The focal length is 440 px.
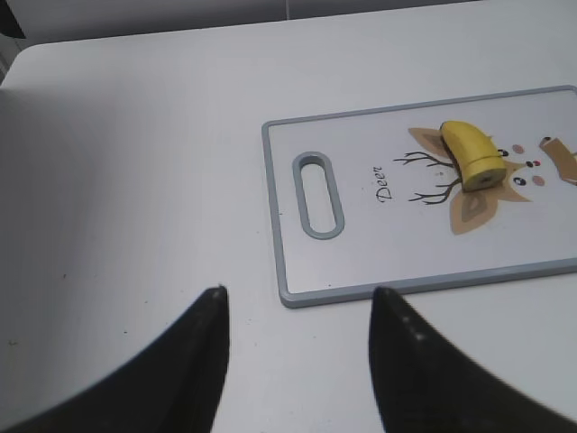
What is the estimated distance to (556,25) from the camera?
58.9cm

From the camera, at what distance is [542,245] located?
14.83 inches

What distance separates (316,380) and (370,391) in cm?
3.8

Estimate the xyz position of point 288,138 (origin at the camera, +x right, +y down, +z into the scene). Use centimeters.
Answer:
(-0.1, -6.7, 47.4)

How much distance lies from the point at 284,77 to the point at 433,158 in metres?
0.213

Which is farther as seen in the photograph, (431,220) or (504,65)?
(504,65)

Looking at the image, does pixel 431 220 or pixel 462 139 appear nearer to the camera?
pixel 431 220

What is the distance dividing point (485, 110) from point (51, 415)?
19.98 inches

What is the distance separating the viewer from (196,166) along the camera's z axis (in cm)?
46.0

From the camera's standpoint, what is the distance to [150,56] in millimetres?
592

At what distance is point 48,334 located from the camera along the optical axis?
351mm

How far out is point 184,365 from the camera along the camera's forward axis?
85 mm

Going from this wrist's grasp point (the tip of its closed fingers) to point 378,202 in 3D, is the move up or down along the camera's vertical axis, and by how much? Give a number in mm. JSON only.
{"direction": "up", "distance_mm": 31}

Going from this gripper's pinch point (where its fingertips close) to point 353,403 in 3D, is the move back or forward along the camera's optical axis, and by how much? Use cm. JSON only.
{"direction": "forward", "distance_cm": 18.9}

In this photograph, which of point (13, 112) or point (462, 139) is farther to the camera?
point (13, 112)

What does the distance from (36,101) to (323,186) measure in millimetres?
371

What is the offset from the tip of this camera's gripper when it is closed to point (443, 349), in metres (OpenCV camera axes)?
(0.028, -0.003, -0.034)

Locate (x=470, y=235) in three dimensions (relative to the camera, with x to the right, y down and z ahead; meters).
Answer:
(0.157, 0.030, 0.386)

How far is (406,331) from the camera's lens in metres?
0.094

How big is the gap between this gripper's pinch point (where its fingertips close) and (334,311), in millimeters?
242

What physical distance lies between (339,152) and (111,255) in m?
0.239

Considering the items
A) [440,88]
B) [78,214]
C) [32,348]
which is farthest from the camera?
[440,88]

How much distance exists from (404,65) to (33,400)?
1.658 ft

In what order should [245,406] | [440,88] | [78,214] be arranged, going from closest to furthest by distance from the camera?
[245,406]
[78,214]
[440,88]

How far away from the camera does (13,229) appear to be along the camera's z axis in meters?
0.419

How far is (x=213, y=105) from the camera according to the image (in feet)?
1.712

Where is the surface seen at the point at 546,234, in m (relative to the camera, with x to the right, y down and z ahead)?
(0.221, 0.028, 0.384)
